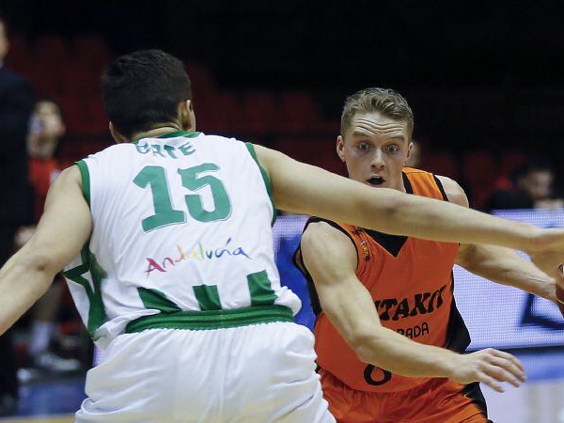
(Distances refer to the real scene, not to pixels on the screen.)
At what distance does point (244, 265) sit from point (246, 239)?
0.29ft

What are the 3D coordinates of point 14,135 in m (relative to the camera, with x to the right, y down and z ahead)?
(-1.66, -0.47, 13.82)

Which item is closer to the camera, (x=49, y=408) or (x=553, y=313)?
(x=49, y=408)

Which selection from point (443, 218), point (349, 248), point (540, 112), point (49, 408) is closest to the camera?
point (443, 218)

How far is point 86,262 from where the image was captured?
587 cm

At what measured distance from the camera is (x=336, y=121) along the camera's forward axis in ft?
86.7

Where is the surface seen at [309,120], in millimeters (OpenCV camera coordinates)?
(314, -1029, 25264)

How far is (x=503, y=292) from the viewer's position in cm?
1638

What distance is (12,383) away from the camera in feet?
45.5

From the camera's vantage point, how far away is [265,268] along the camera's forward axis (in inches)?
229

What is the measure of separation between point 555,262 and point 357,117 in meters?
2.10

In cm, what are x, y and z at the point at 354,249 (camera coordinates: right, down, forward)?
(24, 13, 733)

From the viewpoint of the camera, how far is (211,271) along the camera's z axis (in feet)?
18.6

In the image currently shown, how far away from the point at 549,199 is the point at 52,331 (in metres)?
4.24

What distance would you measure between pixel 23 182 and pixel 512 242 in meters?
8.75

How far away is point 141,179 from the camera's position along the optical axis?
228 inches

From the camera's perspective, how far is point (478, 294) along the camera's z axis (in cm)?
1619

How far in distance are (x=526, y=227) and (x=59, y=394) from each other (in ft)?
31.4

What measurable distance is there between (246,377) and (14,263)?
0.66 meters

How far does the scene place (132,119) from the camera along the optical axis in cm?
609

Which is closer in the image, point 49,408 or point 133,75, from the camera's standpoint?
point 133,75

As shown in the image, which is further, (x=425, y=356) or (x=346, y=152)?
(x=346, y=152)

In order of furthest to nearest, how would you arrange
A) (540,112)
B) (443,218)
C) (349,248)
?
(540,112), (349,248), (443,218)
